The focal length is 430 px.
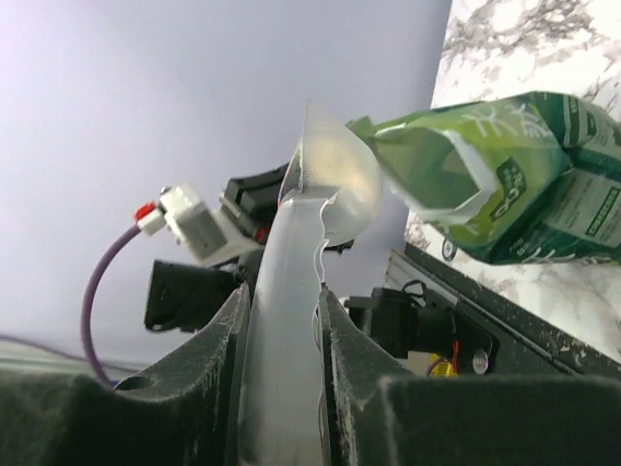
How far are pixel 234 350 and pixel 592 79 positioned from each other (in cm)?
46.3

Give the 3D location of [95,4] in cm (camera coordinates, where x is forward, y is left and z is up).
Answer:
(71.1, 35.7, 37.9)

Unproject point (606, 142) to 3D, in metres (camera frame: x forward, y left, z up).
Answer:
(0.308, -0.212, 0.064)

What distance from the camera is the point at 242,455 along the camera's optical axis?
10.2cm

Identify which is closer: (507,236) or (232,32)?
(507,236)

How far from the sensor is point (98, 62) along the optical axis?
28.64 inches

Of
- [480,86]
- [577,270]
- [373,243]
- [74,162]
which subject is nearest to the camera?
[577,270]

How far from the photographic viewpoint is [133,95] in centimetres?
74.5

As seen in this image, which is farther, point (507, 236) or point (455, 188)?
point (507, 236)

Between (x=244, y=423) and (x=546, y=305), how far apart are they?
0.411 m

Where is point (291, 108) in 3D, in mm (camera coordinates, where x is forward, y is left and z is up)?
(789, 35, 226)

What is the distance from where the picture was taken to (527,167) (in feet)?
0.902

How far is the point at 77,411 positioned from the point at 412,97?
0.852m

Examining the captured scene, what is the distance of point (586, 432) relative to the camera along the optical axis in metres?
0.031

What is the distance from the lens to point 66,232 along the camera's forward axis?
0.768m

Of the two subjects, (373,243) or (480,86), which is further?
(373,243)

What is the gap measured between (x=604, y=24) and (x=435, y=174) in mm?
287

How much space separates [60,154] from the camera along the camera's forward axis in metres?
0.744

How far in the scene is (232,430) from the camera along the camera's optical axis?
0.093 metres

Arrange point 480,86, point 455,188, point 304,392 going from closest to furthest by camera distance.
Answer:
point 304,392, point 455,188, point 480,86

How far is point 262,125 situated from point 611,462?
2.602 feet

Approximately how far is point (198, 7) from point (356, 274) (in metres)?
0.569

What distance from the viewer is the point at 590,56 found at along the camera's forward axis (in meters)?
0.421
